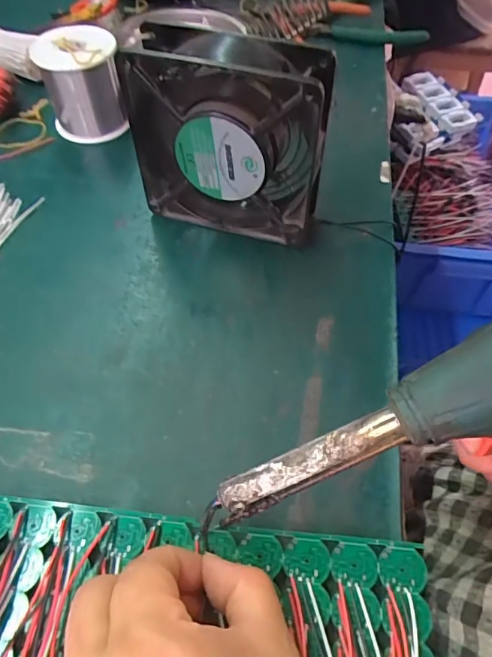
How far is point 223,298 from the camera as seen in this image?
315 millimetres

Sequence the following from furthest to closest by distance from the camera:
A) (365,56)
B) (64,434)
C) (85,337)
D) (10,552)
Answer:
(365,56) > (85,337) > (64,434) > (10,552)

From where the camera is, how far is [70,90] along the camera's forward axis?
0.381m

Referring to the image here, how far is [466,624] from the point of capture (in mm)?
204

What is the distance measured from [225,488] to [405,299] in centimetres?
78.6

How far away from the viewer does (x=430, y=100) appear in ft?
3.167

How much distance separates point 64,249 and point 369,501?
260mm

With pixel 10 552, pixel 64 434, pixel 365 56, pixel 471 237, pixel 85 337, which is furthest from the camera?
pixel 471 237

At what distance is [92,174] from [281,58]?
0.193m

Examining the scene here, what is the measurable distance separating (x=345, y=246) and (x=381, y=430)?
17.5 cm

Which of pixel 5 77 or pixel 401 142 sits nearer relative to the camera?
pixel 5 77

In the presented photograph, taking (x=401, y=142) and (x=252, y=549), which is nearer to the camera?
(x=252, y=549)

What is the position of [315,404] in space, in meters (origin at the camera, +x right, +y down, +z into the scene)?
(0.040, 0.044, 0.271)

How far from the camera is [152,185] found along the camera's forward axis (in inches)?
13.40

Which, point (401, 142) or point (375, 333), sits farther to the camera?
point (401, 142)

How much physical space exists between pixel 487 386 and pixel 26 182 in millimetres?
360

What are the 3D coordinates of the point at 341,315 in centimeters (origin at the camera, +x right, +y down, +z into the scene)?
(6.1, -0.8, 30.5)

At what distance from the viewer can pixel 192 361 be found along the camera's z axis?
0.286 metres

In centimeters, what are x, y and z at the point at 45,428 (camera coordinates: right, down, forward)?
(-11.1, 5.5, 26.2)

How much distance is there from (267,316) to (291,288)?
27 millimetres

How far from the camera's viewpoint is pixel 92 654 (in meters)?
0.147

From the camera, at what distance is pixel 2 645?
19.8 centimetres

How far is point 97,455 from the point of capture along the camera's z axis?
9.94 inches
